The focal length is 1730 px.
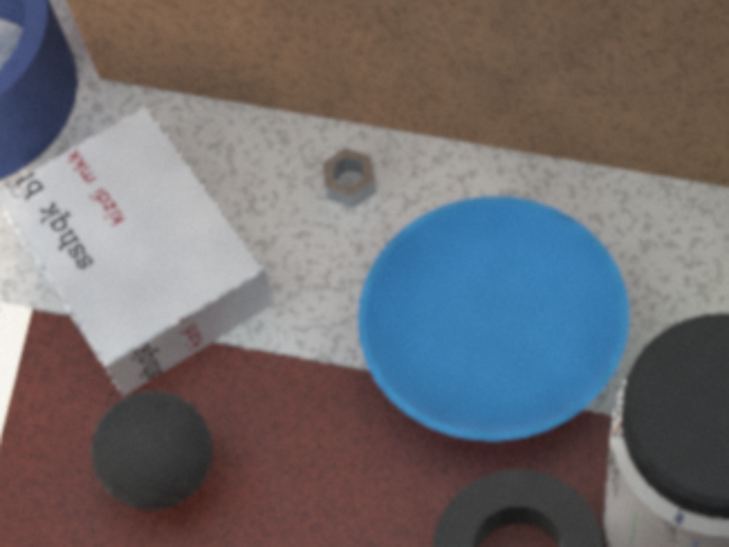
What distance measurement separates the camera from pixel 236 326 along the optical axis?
66.5 cm

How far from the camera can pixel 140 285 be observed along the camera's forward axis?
0.646 m

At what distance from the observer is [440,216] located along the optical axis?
2.148 ft

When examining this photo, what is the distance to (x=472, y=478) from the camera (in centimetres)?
62.9

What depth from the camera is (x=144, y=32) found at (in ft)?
2.245

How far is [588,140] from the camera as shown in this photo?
0.669 meters

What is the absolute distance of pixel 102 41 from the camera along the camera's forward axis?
69.8 cm

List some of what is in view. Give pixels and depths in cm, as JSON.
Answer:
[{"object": "nut", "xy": [342, 167], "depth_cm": 68.9}, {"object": "jar", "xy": [716, 462], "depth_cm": 50.2}]
